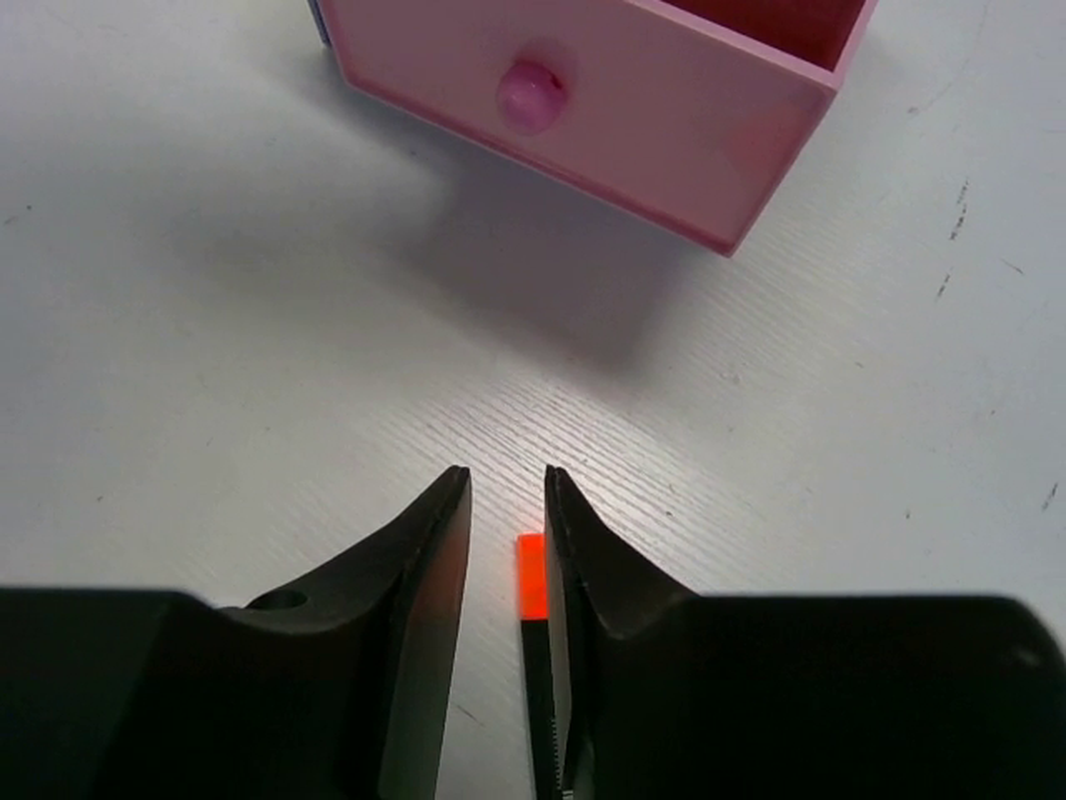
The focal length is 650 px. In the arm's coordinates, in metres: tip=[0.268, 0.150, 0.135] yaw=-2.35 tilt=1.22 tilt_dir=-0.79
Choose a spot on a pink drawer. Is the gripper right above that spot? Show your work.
Pink drawer: pixel (675, 112)
Spot straight below the gripper: (508, 548)
Gap right in the image ≈ 0.042 m
Gap up in the image ≈ 0.098 m
Image right, in the arm's axes = (cos(yaw), sin(yaw)) = (cos(-2.35), sin(-2.35)) = (-0.703, -0.711)
Image up, in the arm's axes = (-sin(yaw), cos(yaw)) = (0.711, -0.703)
Move = gap right × image right + gap up × image up = 0.042 × (-0.703, -0.711) + 0.098 × (0.711, -0.703) = (0.040, -0.099) m
Target = tip + move = (0.268, 0.150) + (0.040, -0.099) = (0.308, 0.051) m
Length of the move = √(0.040² + (-0.099)²) = 0.107 m
Lined up (within 0.02 m)? 0.107 ≥ 0.02, so no
